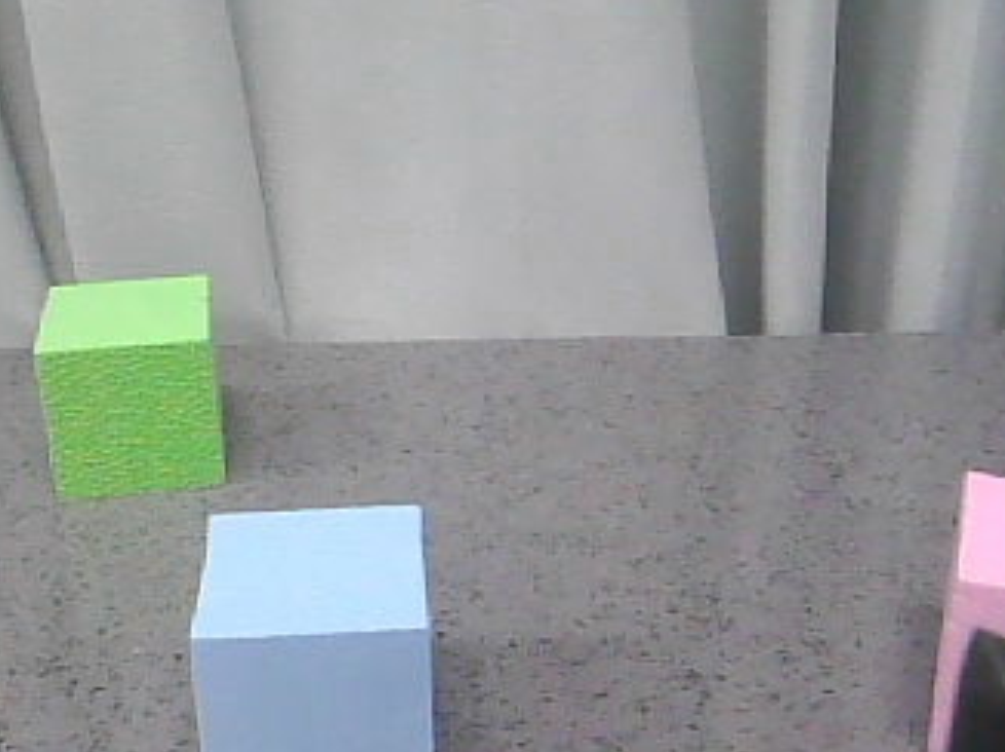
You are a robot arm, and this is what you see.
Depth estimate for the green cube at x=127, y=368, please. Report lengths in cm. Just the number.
53.2

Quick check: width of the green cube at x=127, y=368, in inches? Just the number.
2.4

